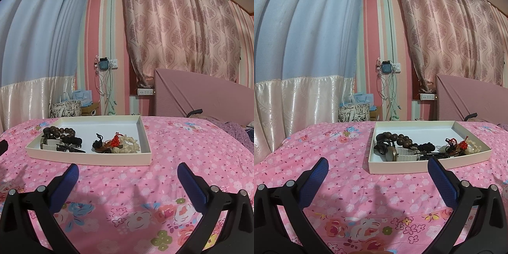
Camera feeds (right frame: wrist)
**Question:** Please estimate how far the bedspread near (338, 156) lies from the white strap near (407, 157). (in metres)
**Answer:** roughly 0.173m

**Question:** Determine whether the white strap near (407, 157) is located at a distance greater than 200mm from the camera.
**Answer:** yes

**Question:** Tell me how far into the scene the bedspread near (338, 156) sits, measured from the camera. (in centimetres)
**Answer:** roughly 29.3cm

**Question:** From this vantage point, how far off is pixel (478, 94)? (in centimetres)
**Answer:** roughly 95.1cm

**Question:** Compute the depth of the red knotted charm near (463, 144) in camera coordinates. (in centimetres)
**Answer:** roughly 27.0cm

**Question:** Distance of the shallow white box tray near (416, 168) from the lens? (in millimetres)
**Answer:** roughly 231mm

